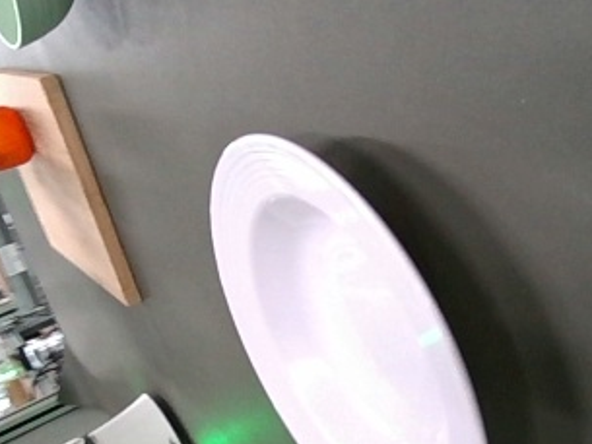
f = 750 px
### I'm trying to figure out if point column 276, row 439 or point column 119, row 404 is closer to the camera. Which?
point column 276, row 439

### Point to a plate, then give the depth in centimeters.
column 346, row 348, 39.4 cm

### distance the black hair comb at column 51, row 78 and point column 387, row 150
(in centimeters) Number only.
Not in view.

